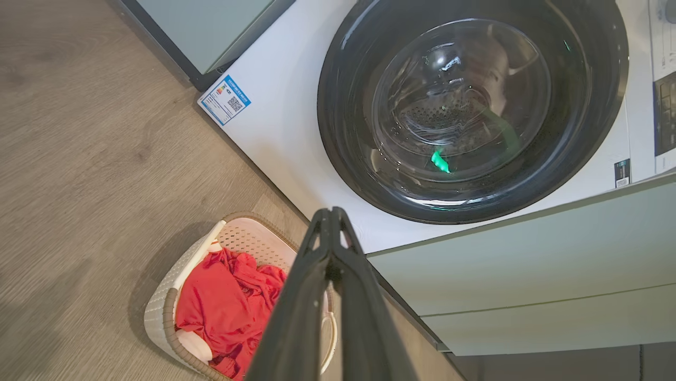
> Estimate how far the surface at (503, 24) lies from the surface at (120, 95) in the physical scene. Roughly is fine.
about 67 centimeters
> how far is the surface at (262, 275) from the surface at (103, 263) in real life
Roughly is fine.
about 25 centimeters
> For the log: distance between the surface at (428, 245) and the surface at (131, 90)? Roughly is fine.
about 79 centimeters
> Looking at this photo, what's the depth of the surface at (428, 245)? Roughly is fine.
about 72 centimeters
